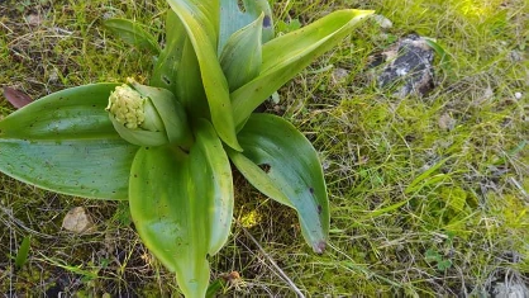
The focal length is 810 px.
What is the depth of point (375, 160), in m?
0.69
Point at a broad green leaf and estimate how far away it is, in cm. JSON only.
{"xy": [60, 145], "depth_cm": 57.3}
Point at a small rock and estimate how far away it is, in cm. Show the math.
Location: (408, 66)
Endpoints: (387, 86), (428, 45)
Size in the image = sqrt((428 - 387)**2 + (86 - 45)**2) = 58 px
True size ~ 5.3 cm
Depth = focal length * true size / size in the image = 810 * 5.3 / 58 = 74.0 cm
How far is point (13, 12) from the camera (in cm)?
70.0
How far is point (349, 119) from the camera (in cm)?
69.7
